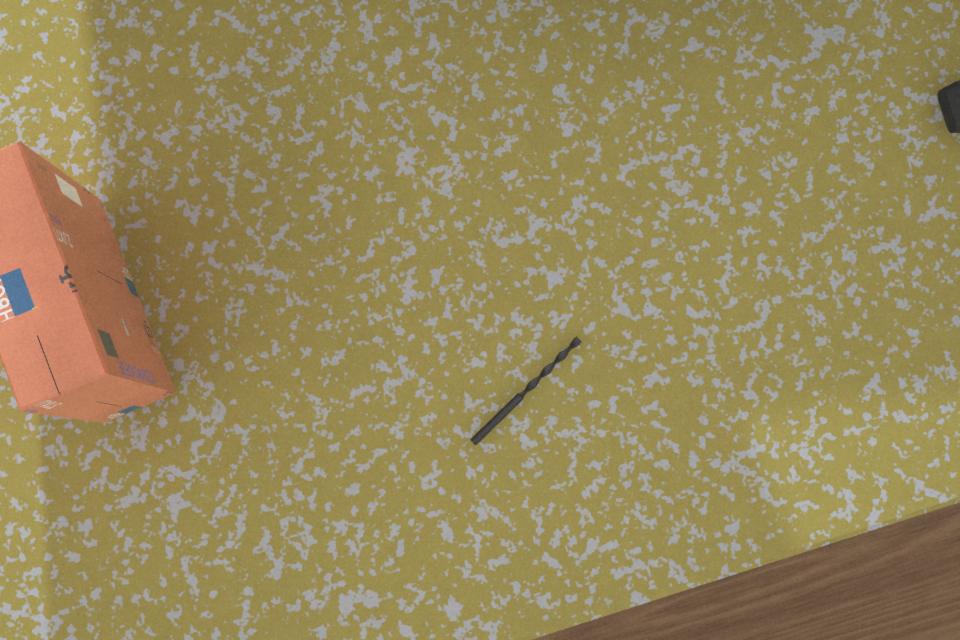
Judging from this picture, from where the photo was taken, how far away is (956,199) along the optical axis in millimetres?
457

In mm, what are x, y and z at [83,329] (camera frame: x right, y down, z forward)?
(-118, 3, 368)

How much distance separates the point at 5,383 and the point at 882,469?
31.9 centimetres

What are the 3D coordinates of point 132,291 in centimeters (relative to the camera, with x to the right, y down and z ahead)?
(-12.5, -1.0, 44.5)

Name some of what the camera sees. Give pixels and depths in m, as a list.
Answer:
- box [69, 300]: 0.369 m

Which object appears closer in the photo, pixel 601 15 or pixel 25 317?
pixel 25 317

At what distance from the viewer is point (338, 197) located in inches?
18.01

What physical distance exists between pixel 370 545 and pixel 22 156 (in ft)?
0.581

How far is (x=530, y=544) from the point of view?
0.441 meters

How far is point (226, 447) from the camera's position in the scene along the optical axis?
446 mm

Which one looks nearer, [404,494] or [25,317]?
[25,317]

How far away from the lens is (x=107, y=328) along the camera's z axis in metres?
0.388

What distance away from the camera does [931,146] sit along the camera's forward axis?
0.460 meters

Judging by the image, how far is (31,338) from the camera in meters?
0.368

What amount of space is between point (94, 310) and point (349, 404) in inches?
4.08

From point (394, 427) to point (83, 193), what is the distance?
5.40 inches

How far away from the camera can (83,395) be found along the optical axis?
0.382 metres
